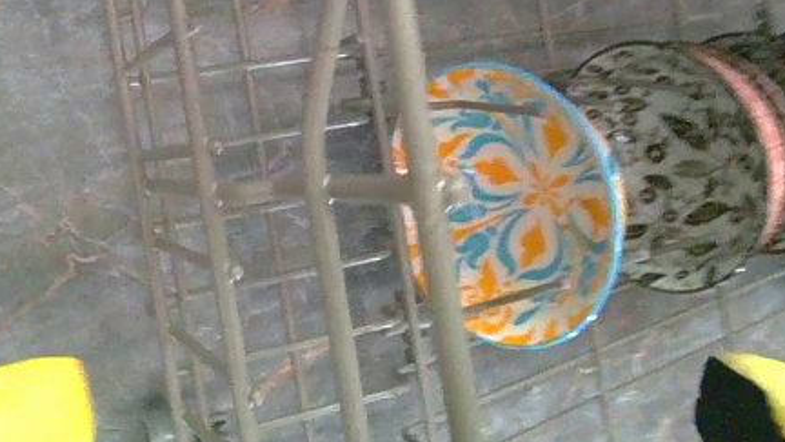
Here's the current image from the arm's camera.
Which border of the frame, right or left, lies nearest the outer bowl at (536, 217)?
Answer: right
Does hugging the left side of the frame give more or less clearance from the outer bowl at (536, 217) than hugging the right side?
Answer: more
